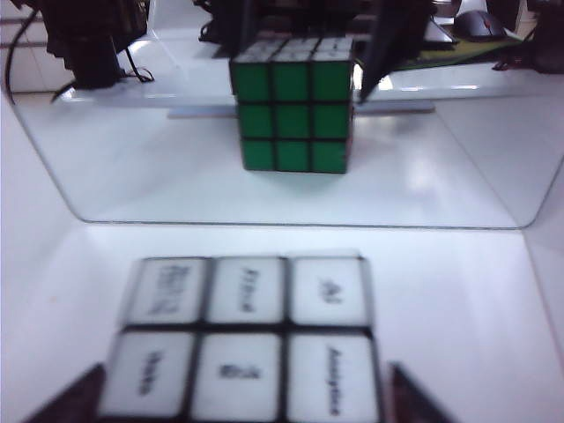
> Give the depth of the spot at pixel column 77, row 399 relative to the camera.
8.1 centimeters
> Distance from camera to the spot at pixel column 405, row 288: does it exceed 30 centimeters?
no
> Looking at this photo, what's the depth of the spot at pixel column 82, row 329?
15.3 centimeters
> Say which is nearer to the lens: the spot at pixel column 5, row 357 or the spot at pixel column 62, row 200.
the spot at pixel column 5, row 357
> Find the distance between the spot at pixel column 497, row 237 and the camera.
16.4 centimeters
> How far into the scene is the spot at pixel column 485, row 394, counting from the camera?
12.8 centimeters
> How far apart, point to point, are the spot at pixel column 485, row 394 and the spot at pixel column 62, row 200?
19.7 centimeters
